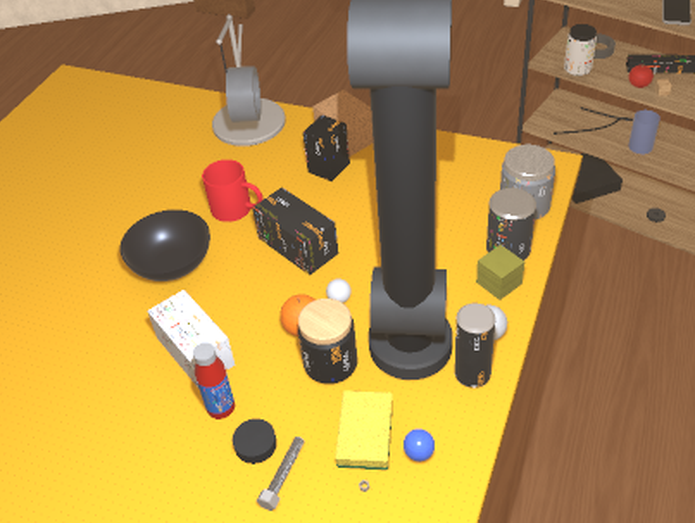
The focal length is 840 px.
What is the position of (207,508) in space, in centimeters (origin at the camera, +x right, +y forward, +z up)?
(-18.6, 112.7, -32.8)

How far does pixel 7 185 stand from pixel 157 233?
0.379m

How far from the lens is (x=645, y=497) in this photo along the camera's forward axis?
6.638 feet

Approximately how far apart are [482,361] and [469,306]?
8.3cm

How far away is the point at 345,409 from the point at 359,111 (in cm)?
62.7

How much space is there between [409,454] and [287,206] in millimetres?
486

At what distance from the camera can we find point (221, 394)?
1183 millimetres

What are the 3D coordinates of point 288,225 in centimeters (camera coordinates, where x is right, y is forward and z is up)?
(-9.7, 138.0, 6.0)

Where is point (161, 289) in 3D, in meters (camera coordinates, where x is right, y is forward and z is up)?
(-0.313, 1.406, -0.046)

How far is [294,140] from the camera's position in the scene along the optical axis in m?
1.659

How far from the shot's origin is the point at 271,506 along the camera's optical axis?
3.623 ft

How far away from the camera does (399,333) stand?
1196 mm

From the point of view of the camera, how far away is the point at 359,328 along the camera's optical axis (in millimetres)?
1318

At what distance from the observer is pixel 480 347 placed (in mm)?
1156

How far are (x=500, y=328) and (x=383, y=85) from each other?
0.504m

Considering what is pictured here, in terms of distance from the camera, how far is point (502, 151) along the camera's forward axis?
5.223 feet

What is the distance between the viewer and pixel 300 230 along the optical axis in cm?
137.0

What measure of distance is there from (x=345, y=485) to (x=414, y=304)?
0.260m
